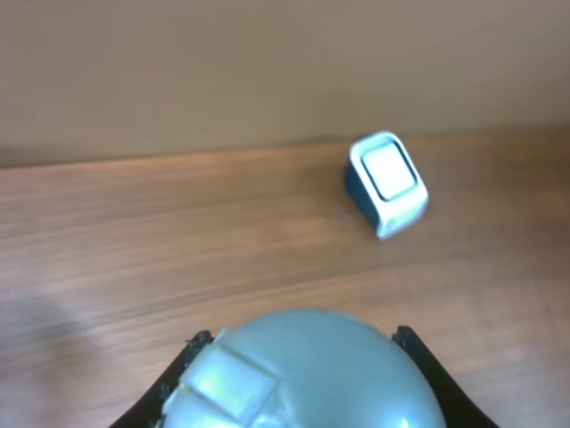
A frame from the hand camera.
Tell me how far into the scene the spot at pixel (249, 75) sits, measured from the camera. Give it in millimetres.
Answer:
around 487 mm
From where this photo was taken, how far away is the spot at pixel (198, 164)? Give it in millimetres.
Answer:
around 596 mm
What's the distance to the spot at pixel (90, 57) from the camera position? Give it in millimetres.
Answer:
around 430 mm
Of the spot at pixel (73, 294) and the spot at pixel (534, 200), which one is farther from the camera?
Answer:
the spot at pixel (534, 200)
Estimate how far from the lens the spot at pixel (406, 43) is. Give it in millimetres.
Answer:
around 479 mm
Work out how far the spot at pixel (198, 164) is from the spot at pixel (534, 200). Give it in millimetres.
Answer:
around 554 mm
does the spot at pixel (7, 148) exceed 900 mm in distance from the camera
Yes or no?
Answer:
no
